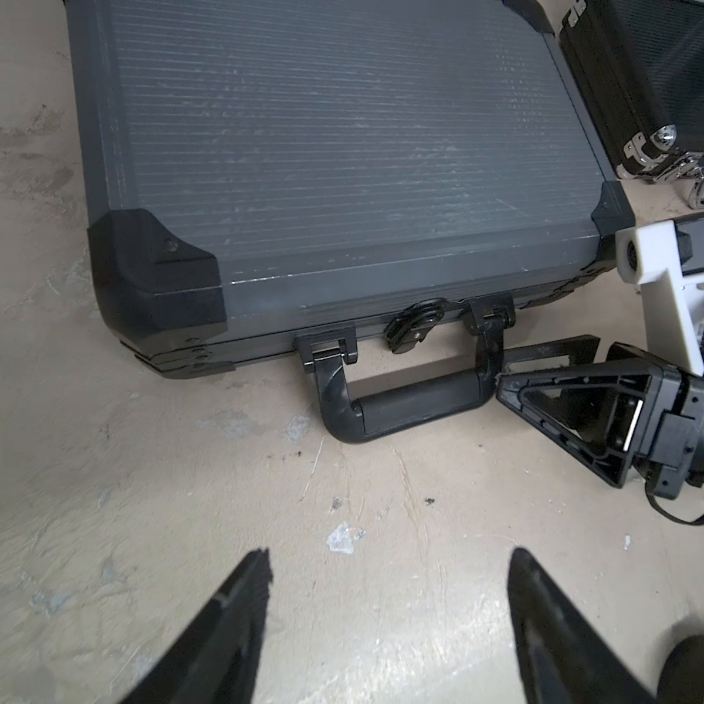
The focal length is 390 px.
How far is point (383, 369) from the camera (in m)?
0.282
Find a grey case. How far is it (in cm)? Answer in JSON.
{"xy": [344, 159], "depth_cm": 20.2}
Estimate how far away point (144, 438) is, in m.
0.226
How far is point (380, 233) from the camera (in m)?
0.198
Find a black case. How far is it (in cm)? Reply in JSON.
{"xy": [696, 106], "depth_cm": 40.4}
